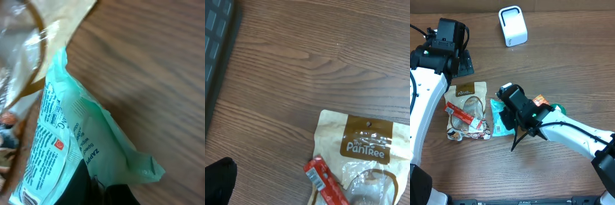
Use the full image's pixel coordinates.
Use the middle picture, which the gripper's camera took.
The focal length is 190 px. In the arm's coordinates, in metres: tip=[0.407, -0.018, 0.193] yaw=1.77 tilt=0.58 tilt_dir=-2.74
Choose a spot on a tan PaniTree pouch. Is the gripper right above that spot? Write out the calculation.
Tan PaniTree pouch: at (367, 144)
Going straight down, the gripper lands at: (345, 139)
Error right in the image ≈ 0.033 m
Error up in the image ≈ -0.007 m
Image right, in the arm's axes = (cos(yaw), sin(yaw)) = (cos(1.77), sin(1.77)) = (-0.198, 0.980)
Image up, in the arm's axes = (-sin(yaw), cos(yaw)) = (-0.980, -0.198)
Move = error right * image right + error up * image up = 0.033 * (-0.198, 0.980) + (-0.007) * (-0.980, -0.198) = (0.000, 0.034) m
Goal = tip + move = (0.407, -0.018) + (0.000, 0.034) = (0.407, 0.016) m
Distance to move = sqrt(0.000^2 + 0.034^2) = 0.034 m
Lined up (within 0.02 m)? 0.034 >= 0.02, so no
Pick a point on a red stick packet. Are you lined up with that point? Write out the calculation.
Red stick packet: at (326, 182)
Going straight down, the gripper lands at: (345, 139)
Error right in the image ≈ -0.028 m
Error up in the image ≈ -0.062 m
Image right, in the arm's axes = (cos(yaw), sin(yaw)) = (cos(1.77), sin(1.77)) = (-0.198, 0.980)
Image up, in the arm's axes = (-sin(yaw), cos(yaw)) = (-0.980, -0.198)
Move = error right * image right + error up * image up = -0.028 * (-0.198, 0.980) + (-0.062) * (-0.980, -0.198) = (0.066, -0.015) m
Goal = tip + move = (0.407, -0.018) + (0.066, -0.015) = (0.473, -0.033) m
Distance to move = sqrt(0.066^2 + (-0.015)^2) = 0.068 m
Lined up (within 0.02 m)? 0.068 >= 0.02, so no
